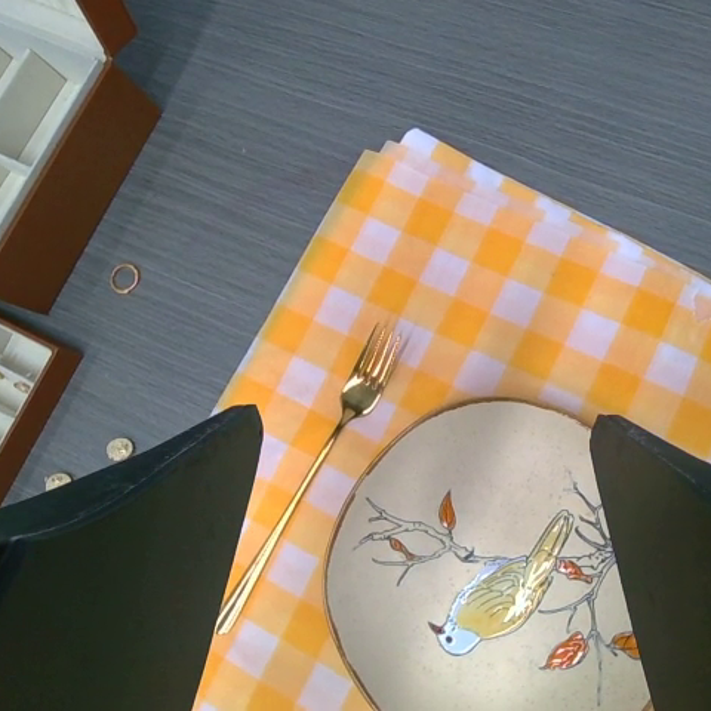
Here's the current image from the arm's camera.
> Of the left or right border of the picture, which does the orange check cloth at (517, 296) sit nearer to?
right
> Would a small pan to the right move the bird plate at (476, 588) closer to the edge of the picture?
no
